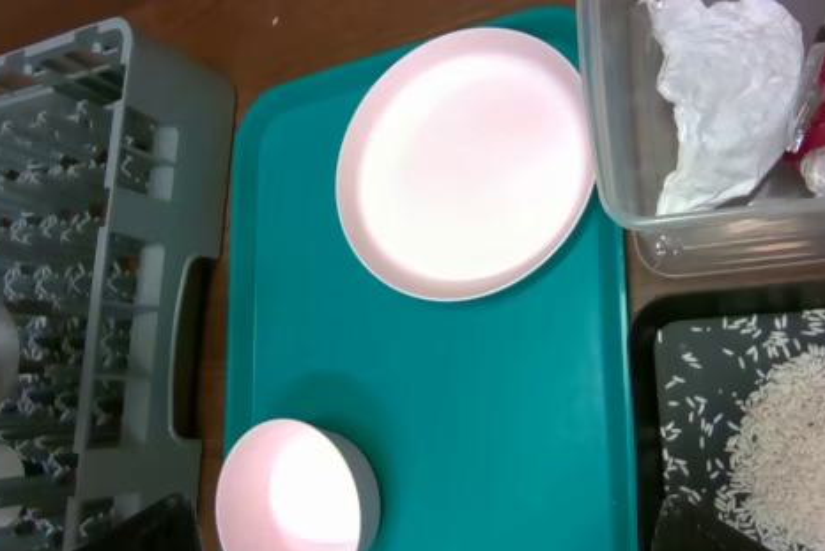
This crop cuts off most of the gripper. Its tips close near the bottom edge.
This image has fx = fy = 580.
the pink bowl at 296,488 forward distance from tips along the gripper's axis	25.8 cm
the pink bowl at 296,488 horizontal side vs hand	left
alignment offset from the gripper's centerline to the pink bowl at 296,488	left by 9.5 cm, down by 21.7 cm
